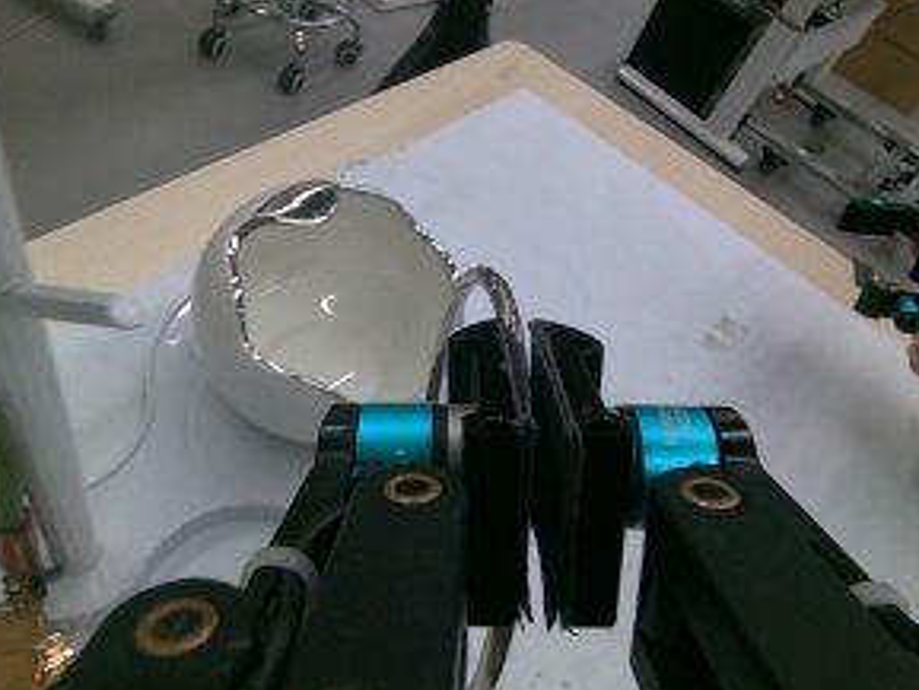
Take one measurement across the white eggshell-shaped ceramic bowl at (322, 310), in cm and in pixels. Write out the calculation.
Physical size ≈ 13.6 cm
Edges: (198, 352), (448, 256)
Size in the image = sqrt((448 - 198)^2 + (352 - 256)^2) = 268 px
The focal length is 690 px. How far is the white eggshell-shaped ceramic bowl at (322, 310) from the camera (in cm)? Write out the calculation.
Distance = focal length * physical size / size in the image = 690 * 13.6 / 268 = 35.0 cm
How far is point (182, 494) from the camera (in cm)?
32.8
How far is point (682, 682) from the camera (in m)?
0.071
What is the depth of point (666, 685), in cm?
7.2
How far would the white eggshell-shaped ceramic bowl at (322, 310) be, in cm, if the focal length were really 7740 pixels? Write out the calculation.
Distance = focal length * physical size / size in the image = 7740 * 13.6 / 268 = 392.8 cm
